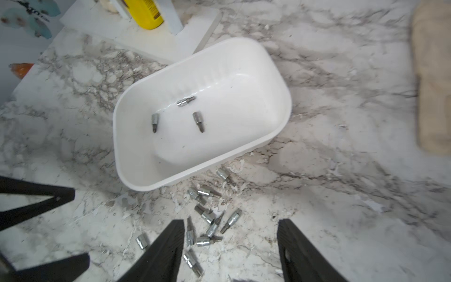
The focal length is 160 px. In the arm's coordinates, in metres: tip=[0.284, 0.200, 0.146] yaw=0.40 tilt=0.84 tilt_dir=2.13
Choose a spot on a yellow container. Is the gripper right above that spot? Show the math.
Yellow container: at (143, 10)
Going straight down, the gripper lands at: (244, 215)
Gap right in the picture ~ -0.187 m
Gap up in the picture ~ 0.356 m
Picture right, in the arm's axes = (cos(yaw), sin(yaw)) = (cos(0.40), sin(0.40)) = (0.921, 0.389)
Picture up, in the arm's axes = (-sin(yaw), cos(yaw)) = (-0.389, 0.921)
Move = gap right * picture right + gap up * picture up = -0.187 * (0.921, 0.389) + 0.356 * (-0.389, 0.921) = (-0.311, 0.255) m
Target = tip + move = (0.284, 0.200) + (-0.311, 0.255) = (-0.027, 0.455) m
Distance to move = sqrt((-0.311)**2 + 0.255**2) = 0.402 m
Lined up (within 0.02 m)? 0.402 >= 0.02, so no
